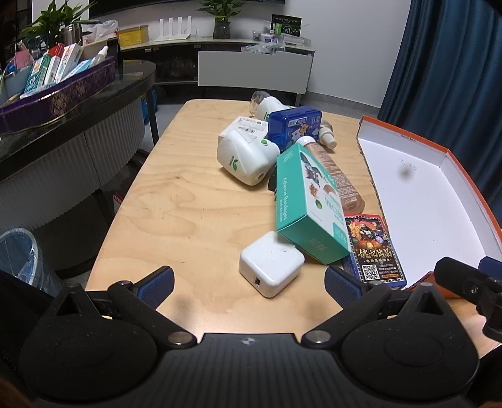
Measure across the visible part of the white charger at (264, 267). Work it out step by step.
Real span ≈ 4.6 cm
Opposite edges: (250, 282), (290, 242)
Span in pixels = √((290 - 250)² + (282 - 242)²) = 57 px
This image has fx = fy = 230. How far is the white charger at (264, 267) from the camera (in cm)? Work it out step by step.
Depth = focal length × real span / span in pixels = 230 × 4.6 / 57 = 18.6 cm
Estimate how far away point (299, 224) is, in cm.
17.1
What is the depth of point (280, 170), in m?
0.223
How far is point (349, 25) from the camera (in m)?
1.140
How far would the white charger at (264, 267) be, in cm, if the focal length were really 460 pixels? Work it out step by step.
Depth = focal length × real span / span in pixels = 460 × 4.6 / 57 = 37.1 cm
